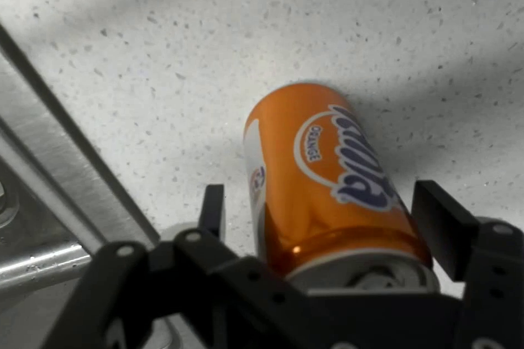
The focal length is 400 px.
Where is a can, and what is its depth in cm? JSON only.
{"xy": [338, 238], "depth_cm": 11.8}
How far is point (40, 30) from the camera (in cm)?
17.1
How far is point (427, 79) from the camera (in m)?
0.20
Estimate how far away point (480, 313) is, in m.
0.08
